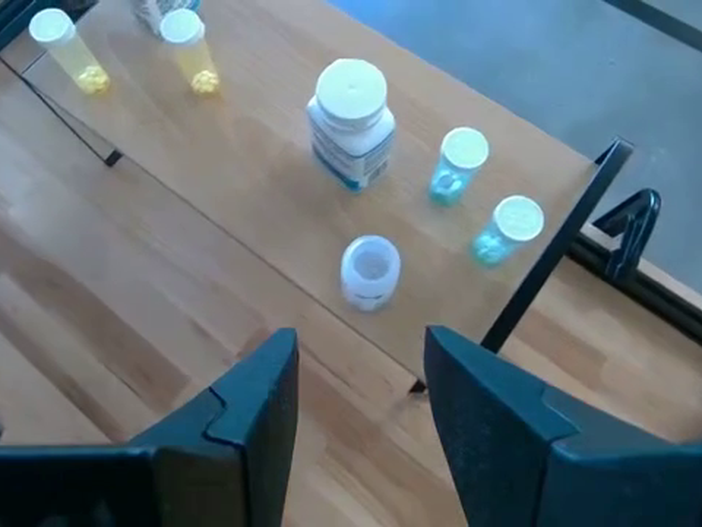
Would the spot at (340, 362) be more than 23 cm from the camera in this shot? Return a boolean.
True

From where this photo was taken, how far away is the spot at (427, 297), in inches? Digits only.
12.4

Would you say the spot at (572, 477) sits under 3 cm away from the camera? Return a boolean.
False

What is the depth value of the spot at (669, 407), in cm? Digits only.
44.3

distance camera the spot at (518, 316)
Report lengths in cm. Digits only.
28.2

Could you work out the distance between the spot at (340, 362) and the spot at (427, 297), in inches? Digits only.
6.5

